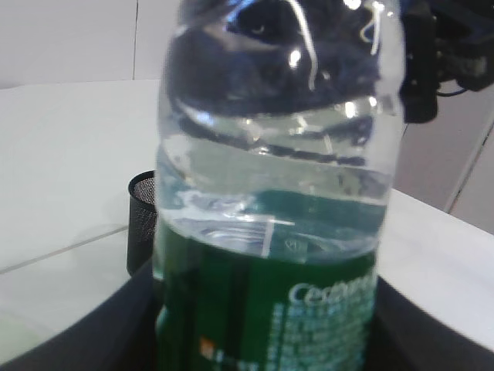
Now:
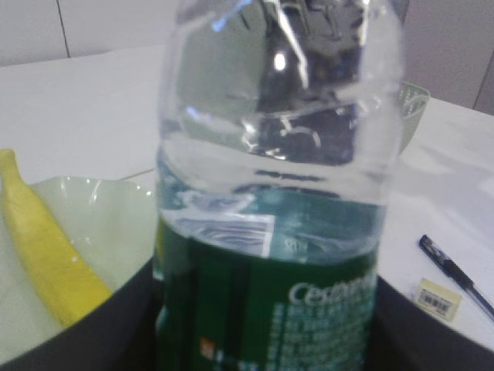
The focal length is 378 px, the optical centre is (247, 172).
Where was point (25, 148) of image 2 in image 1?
out of view
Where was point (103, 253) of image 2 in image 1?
out of view
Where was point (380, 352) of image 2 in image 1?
on the gripper
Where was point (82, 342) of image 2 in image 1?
on the gripper
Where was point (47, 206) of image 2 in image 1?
out of view
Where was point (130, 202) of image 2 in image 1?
out of view
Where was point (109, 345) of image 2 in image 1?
on the gripper
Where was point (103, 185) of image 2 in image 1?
out of view
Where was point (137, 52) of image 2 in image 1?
[51, 89]
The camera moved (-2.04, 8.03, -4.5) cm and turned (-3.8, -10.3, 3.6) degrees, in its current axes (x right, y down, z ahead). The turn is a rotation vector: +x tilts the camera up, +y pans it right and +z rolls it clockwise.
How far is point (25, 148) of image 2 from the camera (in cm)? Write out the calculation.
Same point in image 1: out of view, so can't triangulate
Depth ≈ 53.0 cm
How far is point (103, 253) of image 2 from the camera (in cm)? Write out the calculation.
Same point in image 1: out of view, so can't triangulate
Depth ≈ 35.3 cm
